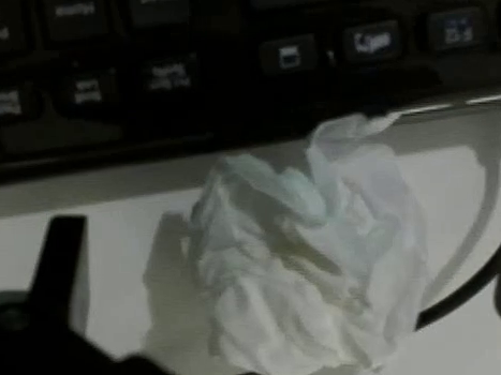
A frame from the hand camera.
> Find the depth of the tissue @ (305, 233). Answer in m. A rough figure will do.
0.17 metres.
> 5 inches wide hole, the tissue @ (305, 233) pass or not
Yes.
